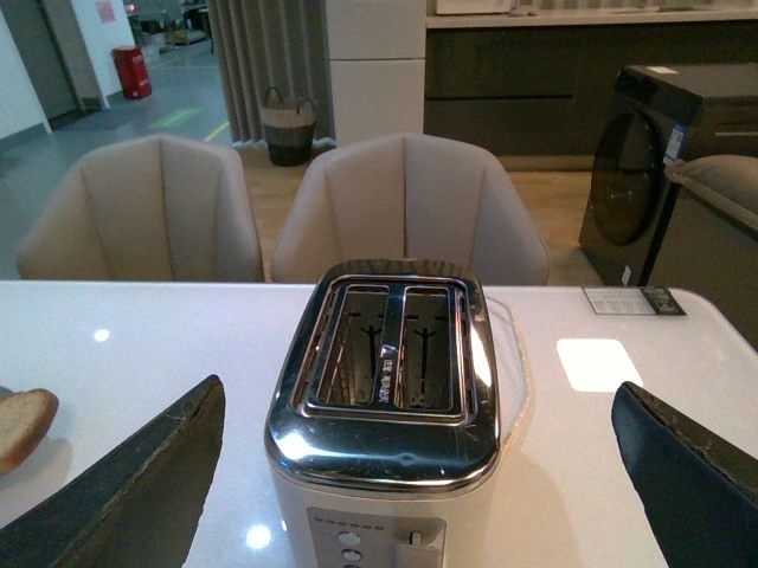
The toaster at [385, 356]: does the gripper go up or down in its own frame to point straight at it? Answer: down
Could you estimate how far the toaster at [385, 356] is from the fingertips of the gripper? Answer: 24.4 cm
